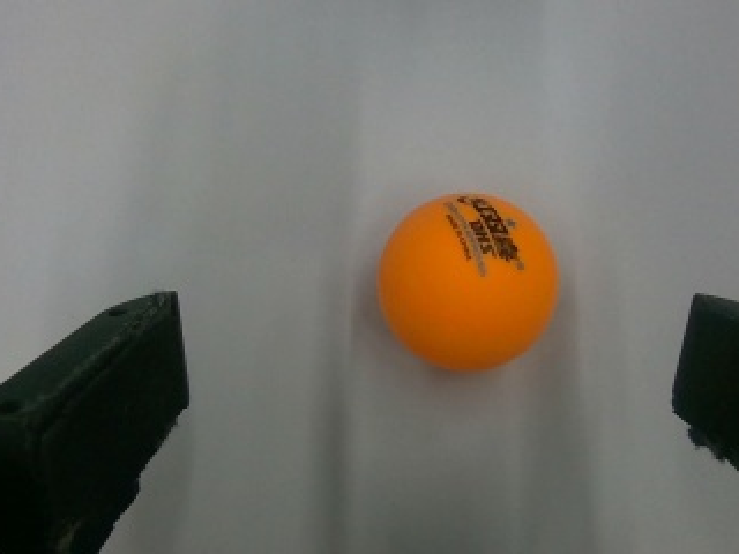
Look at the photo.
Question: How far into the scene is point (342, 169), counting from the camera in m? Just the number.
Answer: 0.147

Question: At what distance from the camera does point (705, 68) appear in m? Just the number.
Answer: 0.137

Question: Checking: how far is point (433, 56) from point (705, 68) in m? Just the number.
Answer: 0.077

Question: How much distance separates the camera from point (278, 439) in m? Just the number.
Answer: 0.136

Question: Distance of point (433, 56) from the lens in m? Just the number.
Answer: 0.150

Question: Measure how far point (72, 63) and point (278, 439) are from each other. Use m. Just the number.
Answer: 0.140

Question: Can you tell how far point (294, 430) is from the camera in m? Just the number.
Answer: 0.136

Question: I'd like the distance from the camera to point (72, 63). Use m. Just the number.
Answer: 0.168

